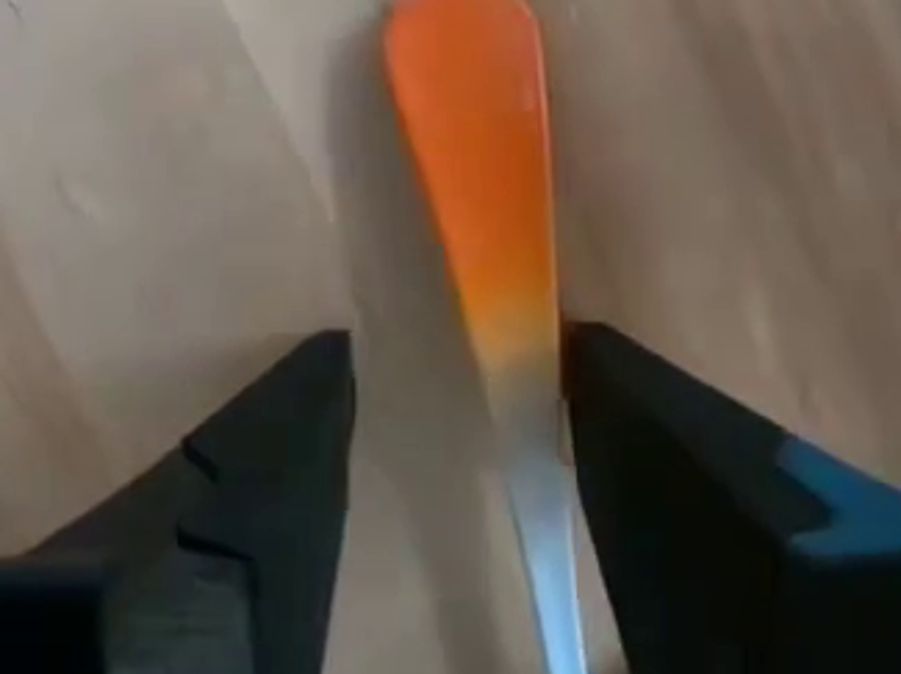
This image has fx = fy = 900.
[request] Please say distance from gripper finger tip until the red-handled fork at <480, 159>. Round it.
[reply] About 1 in
